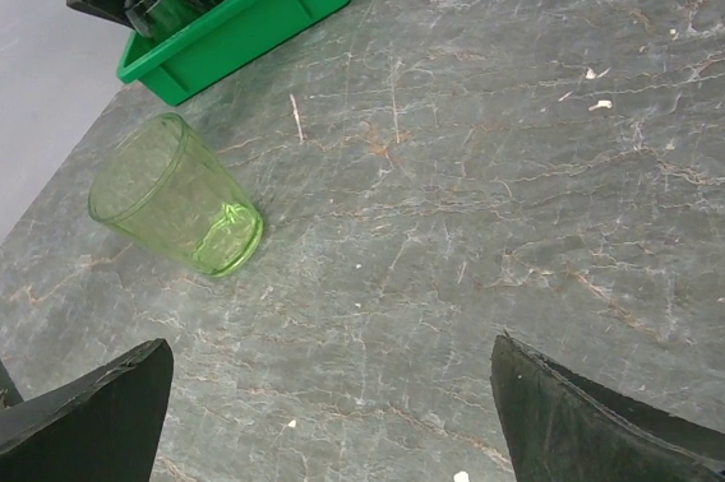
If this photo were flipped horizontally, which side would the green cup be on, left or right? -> right
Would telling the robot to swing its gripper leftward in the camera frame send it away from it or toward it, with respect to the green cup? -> toward it
